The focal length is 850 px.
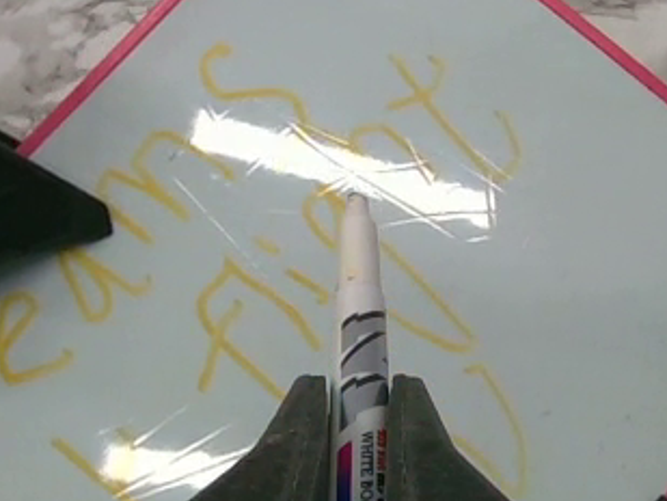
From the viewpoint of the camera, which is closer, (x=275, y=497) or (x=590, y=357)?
(x=275, y=497)

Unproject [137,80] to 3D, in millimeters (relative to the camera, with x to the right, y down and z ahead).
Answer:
(-75, -65, 335)

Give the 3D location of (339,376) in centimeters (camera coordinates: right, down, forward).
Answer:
(0.1, 2.1, 13.8)

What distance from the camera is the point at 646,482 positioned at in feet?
0.988

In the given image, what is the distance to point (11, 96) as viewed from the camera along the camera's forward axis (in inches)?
24.78

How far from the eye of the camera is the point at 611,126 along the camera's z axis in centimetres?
33.4

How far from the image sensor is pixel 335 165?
0.328 m

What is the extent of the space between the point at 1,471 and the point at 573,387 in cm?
20.6

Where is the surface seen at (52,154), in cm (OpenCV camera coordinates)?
(-10.4, -3.6, 32.7)

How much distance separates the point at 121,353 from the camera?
0.309 metres

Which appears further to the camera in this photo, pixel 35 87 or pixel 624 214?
pixel 35 87

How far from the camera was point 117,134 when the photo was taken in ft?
1.080

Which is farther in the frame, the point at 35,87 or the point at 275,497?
the point at 35,87

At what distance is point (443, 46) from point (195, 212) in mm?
119

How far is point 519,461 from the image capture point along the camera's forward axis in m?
0.303

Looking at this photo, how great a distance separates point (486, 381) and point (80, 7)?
1.552 feet

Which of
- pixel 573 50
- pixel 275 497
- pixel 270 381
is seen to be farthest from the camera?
pixel 573 50

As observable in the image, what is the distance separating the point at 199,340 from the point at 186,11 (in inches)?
5.12

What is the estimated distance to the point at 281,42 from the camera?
13.39 inches

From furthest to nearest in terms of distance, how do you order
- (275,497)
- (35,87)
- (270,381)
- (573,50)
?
(35,87)
(573,50)
(270,381)
(275,497)

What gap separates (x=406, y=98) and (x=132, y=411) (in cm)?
15.7

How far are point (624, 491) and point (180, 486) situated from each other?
0.161 meters

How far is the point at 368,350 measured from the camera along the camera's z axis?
0.141 meters
